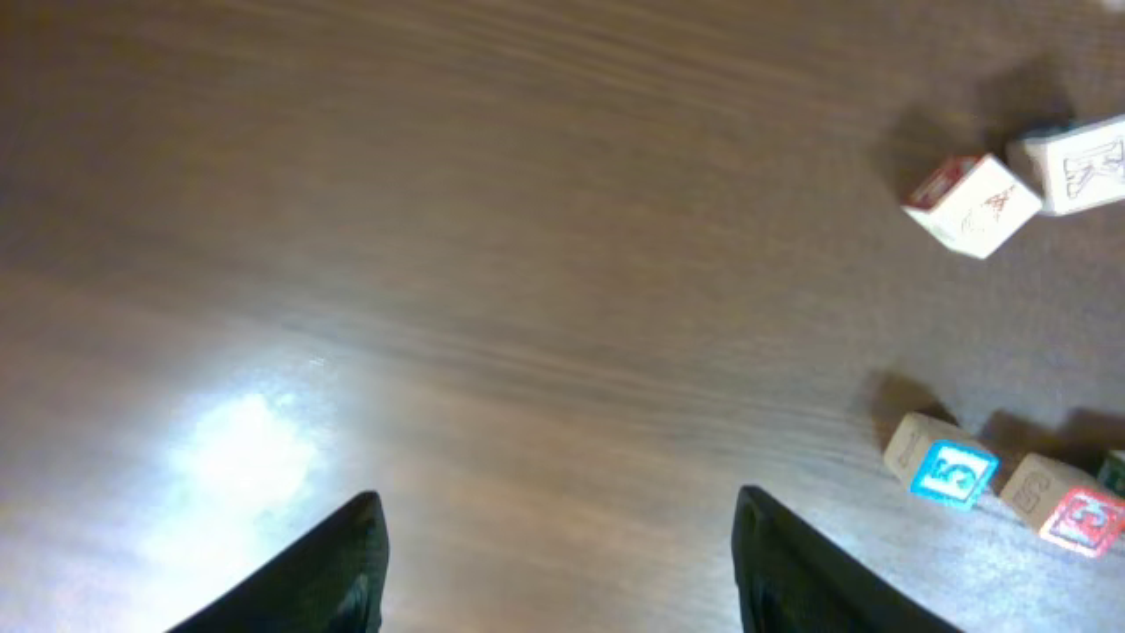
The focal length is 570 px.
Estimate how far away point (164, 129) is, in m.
0.303
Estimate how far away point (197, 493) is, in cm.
36.5
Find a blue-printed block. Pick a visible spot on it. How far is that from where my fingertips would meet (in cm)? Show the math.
Where the fingertips would meet: pixel (558, 519), depth ≈ 9.5 cm
Blue-printed block: pixel (958, 466), depth ≈ 26.1 cm
Ahead = object depth − fingertip depth = 26.1 − 9.5 = 16.6 cm
Right of the fingertips ≈ 18.3 cm
Down from the fingertips ≈ 3.5 cm
Straight-line distance = √(ahead² + right² + down²) = √(16.6² + 18.3² + 3.5²) = 25.0 cm
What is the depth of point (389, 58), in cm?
27.7
